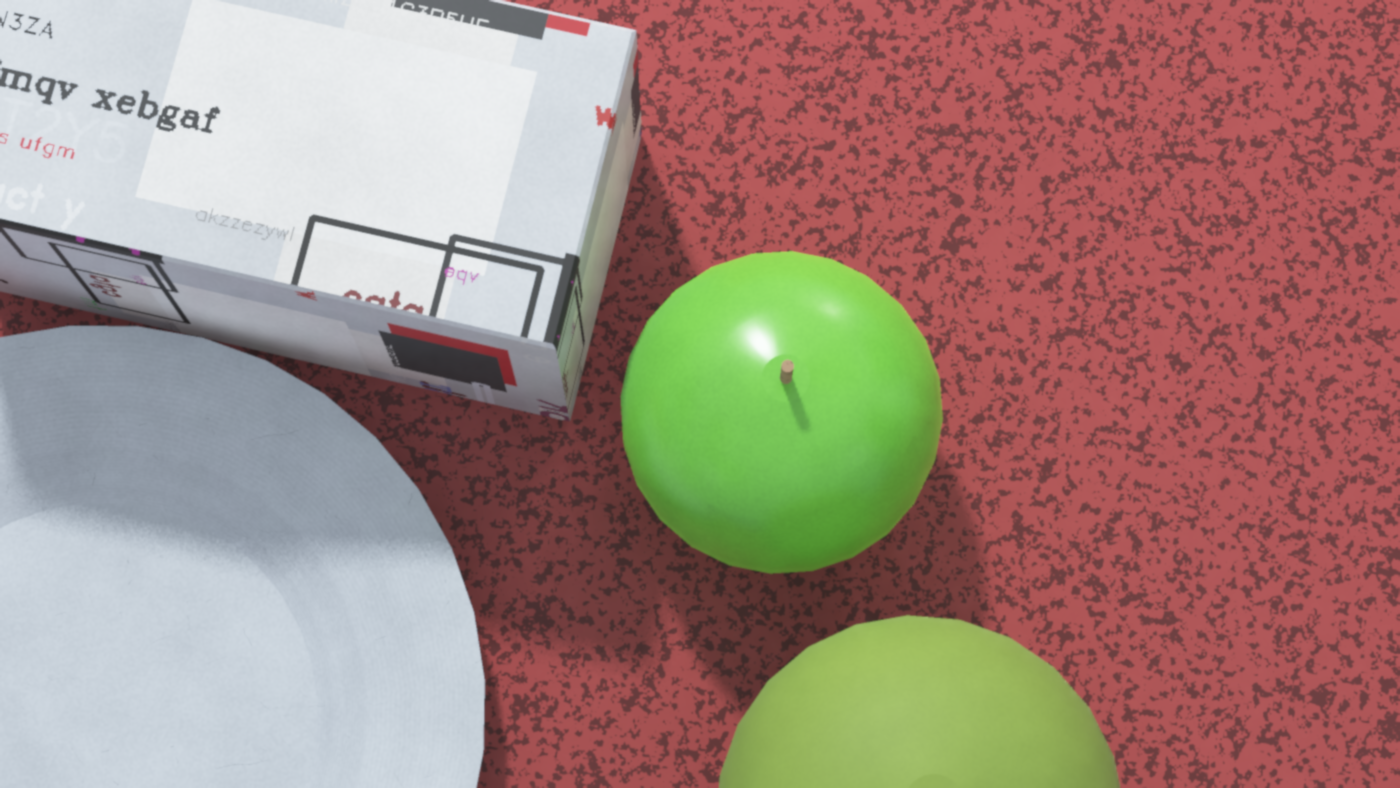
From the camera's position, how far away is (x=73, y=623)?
1.977 ft

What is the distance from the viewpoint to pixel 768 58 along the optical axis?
25.06 inches

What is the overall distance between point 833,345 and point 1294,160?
13.6 centimetres

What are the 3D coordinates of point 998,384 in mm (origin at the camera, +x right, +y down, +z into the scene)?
(66, -2, 619)

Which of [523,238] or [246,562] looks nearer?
[523,238]

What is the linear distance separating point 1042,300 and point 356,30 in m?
0.17

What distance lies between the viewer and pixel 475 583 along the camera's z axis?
23.98 inches

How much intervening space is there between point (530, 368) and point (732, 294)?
0.146 ft

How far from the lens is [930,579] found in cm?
61.0

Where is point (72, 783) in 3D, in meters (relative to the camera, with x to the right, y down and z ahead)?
(-0.133, 0.083, 0.595)

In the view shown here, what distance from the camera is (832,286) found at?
56.8 centimetres

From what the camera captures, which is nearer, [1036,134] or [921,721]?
[921,721]

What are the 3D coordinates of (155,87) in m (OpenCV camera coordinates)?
(-0.109, -0.062, 0.563)

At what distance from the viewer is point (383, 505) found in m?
0.60

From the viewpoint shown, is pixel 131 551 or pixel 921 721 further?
pixel 131 551

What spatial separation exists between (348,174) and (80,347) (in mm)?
85

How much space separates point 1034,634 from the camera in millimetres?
607

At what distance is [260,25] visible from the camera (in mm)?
567

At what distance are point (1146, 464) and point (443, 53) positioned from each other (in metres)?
0.18

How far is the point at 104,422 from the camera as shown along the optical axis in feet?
1.99

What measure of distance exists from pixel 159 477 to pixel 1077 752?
20.8 cm
